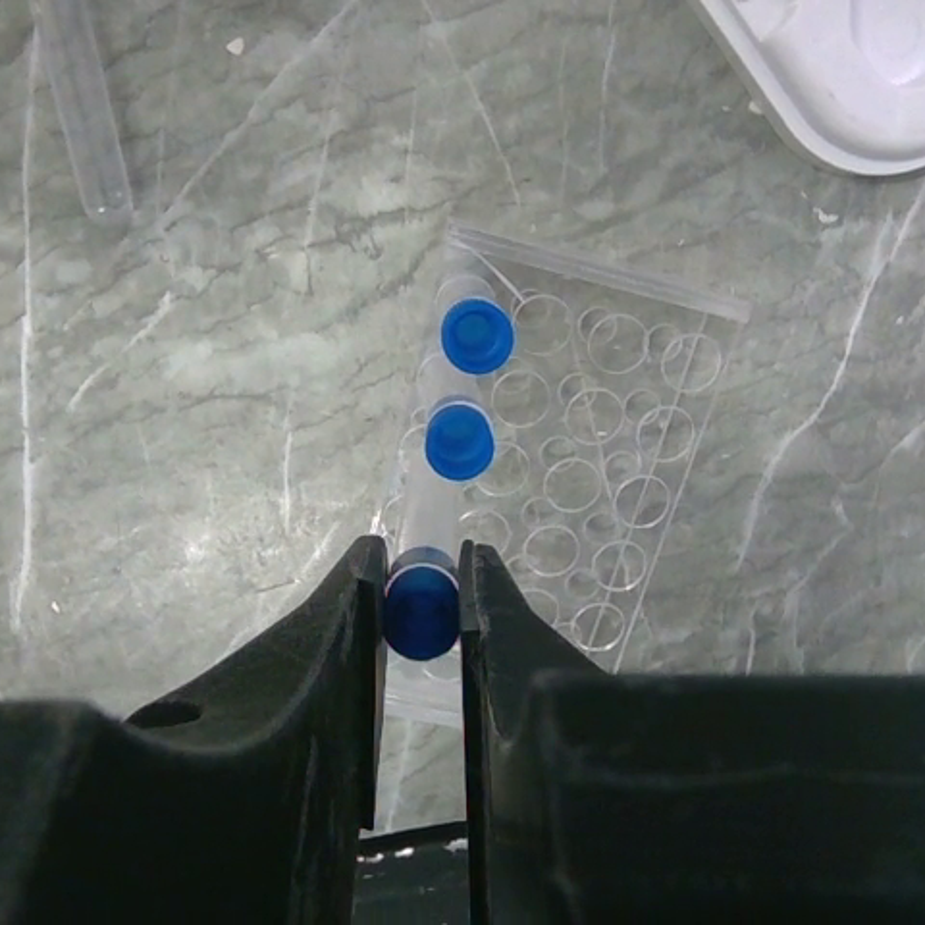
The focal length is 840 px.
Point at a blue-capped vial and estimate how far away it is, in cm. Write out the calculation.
Location: (478, 328)
Edge pixels: (450, 362), (502, 310)
Apparent span = √((502 − 450)² + (362 − 310)²) = 74 px
Real span ≈ 1.3 cm
Distance from the camera = focal length × real span / apparent span = 840 × 1.3 / 74 = 14.8 cm
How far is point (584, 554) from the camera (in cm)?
25.6
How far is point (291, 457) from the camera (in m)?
0.24
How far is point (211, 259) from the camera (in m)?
0.23
